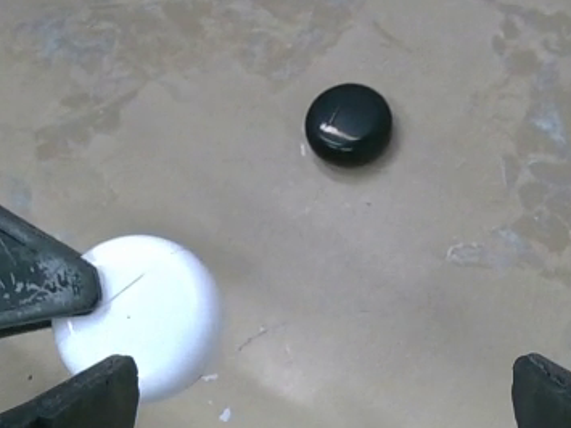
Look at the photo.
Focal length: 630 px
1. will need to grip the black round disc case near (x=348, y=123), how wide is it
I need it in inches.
Best guess: 1.9 inches.
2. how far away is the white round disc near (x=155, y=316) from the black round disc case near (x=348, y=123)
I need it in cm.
~20.5 centimetres
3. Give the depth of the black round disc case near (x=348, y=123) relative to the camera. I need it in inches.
Around 13.6 inches.
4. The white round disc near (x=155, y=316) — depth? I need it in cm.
Roughly 17.8 centimetres.
